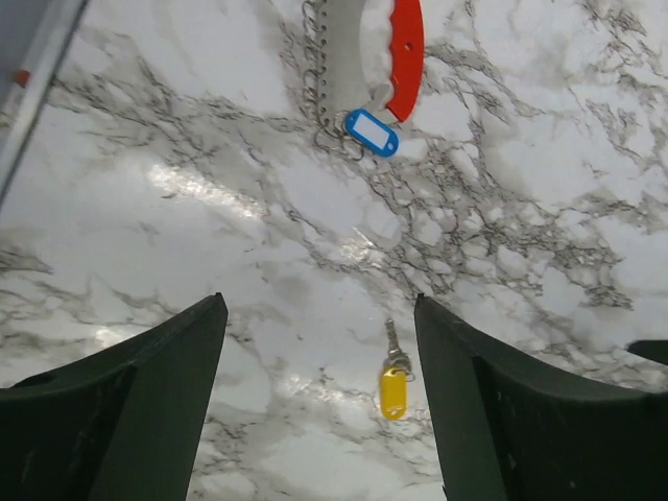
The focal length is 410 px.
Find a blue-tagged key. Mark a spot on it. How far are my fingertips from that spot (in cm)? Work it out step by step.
Where the fingertips would meet: pixel (319, 307), depth ≈ 14.9 cm
Blue-tagged key: pixel (365, 127), depth ≈ 31.7 cm
Ahead = object depth - fingertip depth = 31.7 - 14.9 = 16.8 cm
Right of the fingertips ≈ 2.9 cm
Down from the fingertips ≈ -11.8 cm
Total distance = √(ahead² + right² + down²) = √(16.8² + 2.9² + (-11.8)²) = 20.7 cm
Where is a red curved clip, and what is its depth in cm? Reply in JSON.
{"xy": [407, 44], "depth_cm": 32.8}
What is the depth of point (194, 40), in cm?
28.4
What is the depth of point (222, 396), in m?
0.310
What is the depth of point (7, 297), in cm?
26.5
